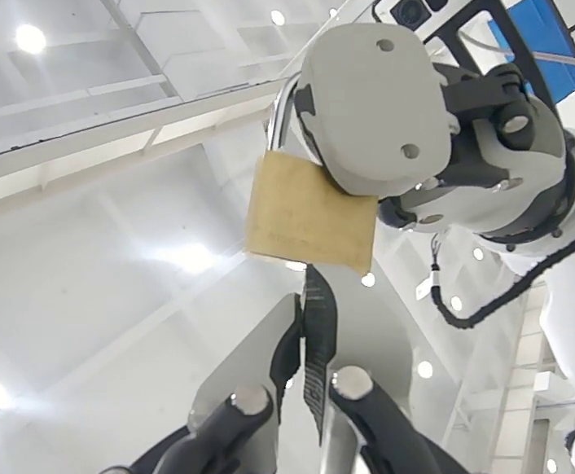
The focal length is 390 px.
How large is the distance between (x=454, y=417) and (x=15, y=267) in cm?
456.9

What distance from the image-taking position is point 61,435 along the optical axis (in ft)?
7.95

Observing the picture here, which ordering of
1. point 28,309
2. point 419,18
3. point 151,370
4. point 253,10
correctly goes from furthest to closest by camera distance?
point 253,10 → point 151,370 → point 28,309 → point 419,18

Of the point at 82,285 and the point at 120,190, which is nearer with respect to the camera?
the point at 82,285

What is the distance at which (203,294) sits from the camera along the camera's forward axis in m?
3.40

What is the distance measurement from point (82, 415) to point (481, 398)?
4440mm

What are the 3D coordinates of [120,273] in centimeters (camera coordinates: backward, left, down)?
(-305.2, 132.2, 27.9)

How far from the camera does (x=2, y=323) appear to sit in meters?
2.46

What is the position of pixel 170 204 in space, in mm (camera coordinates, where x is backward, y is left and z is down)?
(-3574, 1043, -302)

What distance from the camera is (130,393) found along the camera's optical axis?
2773 millimetres

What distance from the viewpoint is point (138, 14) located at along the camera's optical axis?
168.20 inches

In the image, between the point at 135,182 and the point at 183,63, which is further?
the point at 183,63

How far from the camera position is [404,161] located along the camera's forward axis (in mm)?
122

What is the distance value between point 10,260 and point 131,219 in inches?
38.00

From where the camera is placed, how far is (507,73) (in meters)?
0.15

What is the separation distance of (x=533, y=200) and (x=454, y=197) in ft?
0.17

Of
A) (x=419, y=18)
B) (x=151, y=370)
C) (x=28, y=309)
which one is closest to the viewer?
(x=419, y=18)

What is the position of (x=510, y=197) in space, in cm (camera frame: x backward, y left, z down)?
(-17.4, -9.8, -1.7)

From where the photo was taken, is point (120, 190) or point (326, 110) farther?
point (120, 190)

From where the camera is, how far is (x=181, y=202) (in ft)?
12.00

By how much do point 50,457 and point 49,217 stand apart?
172.4 cm

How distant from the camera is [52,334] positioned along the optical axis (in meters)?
2.62

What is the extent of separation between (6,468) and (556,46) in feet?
12.13
